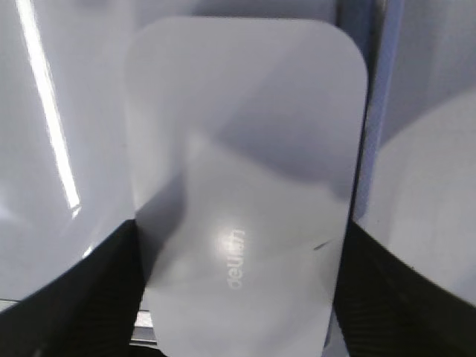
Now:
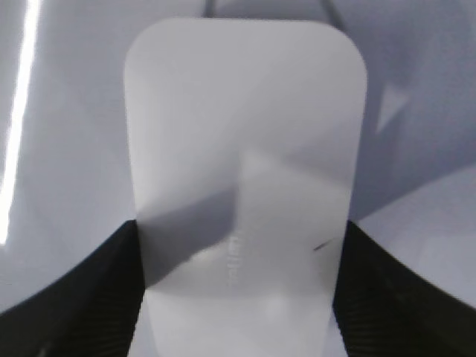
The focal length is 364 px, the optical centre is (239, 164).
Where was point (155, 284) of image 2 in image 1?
moved
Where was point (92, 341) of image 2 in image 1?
on the gripper
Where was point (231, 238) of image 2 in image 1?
moved
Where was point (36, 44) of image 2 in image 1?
out of view
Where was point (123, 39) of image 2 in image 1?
out of view
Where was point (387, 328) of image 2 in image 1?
on the gripper
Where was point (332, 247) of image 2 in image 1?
moved
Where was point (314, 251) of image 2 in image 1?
moved
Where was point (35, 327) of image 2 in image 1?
on the gripper
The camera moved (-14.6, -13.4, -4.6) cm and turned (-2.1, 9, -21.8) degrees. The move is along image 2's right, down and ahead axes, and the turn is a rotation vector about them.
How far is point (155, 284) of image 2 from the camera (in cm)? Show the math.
In image 1: it moved, so can't triangulate
Depth by eye: about 11.7 cm
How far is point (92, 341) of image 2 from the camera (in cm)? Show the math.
In image 1: it moves with the camera, so can't triangulate
Depth by eye: about 7.5 cm
